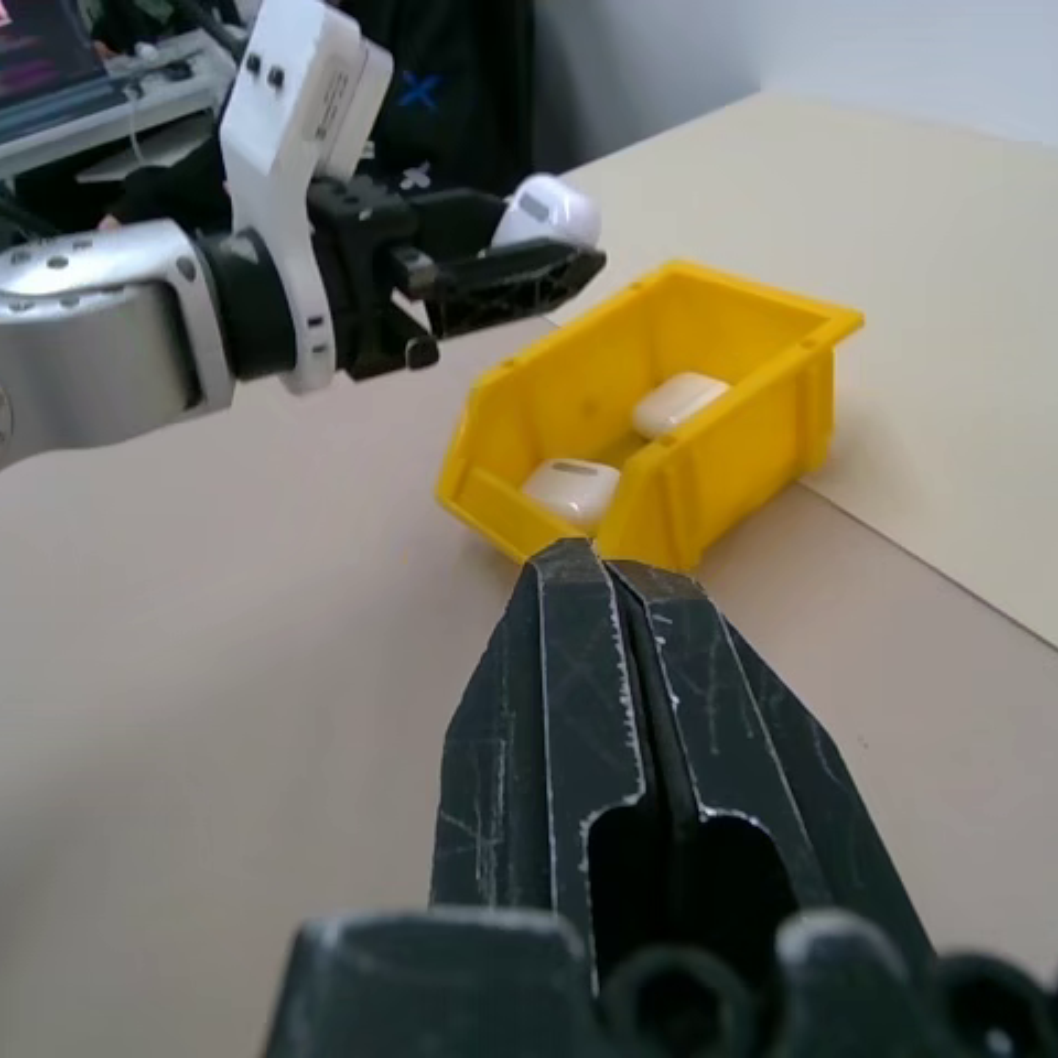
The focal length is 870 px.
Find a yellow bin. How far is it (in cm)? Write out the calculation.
Pixel: (560, 402)
Edge pixels: (481, 376), (811, 471)
Apparent span = sqrt((811 - 481)^2 + (471 - 376)^2) = 343 px
True span ≈ 16.2 cm
Depth = focal length * true span / apparent span = 870 * 16.2 / 343 = 41.1 cm
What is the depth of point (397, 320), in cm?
31.3
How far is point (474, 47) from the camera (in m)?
1.005
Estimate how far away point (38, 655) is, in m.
0.440
